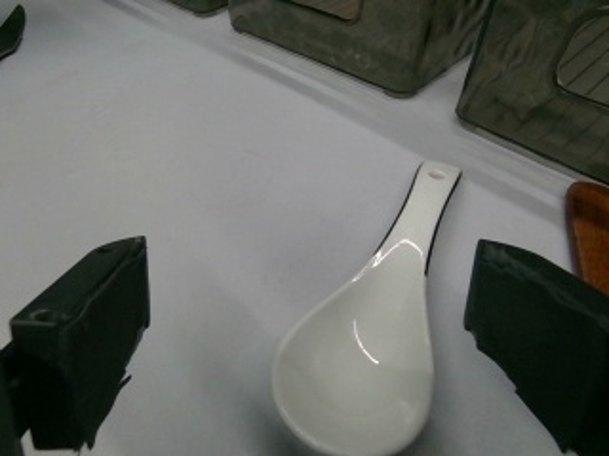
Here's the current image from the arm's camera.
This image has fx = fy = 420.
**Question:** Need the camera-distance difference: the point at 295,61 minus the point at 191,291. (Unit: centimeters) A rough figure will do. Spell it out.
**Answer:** Eleven centimetres.

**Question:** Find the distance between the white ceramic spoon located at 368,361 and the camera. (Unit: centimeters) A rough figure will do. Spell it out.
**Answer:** Twelve centimetres.

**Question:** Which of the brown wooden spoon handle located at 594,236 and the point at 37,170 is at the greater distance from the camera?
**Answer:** The point at 37,170.

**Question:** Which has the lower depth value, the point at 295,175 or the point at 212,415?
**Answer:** The point at 212,415.

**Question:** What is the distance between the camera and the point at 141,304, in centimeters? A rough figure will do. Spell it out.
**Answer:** Eight centimetres.

